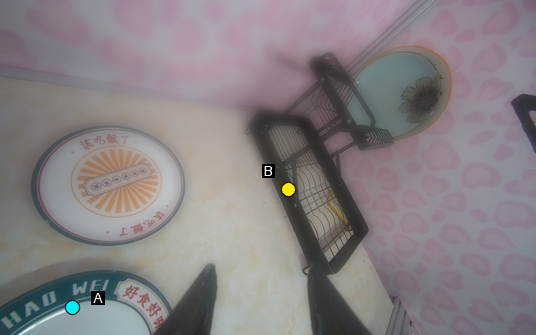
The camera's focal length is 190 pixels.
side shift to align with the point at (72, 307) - 205 millimetres left
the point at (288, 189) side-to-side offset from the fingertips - 68 millimetres right
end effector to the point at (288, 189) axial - 315 millimetres
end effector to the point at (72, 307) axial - 60 millimetres
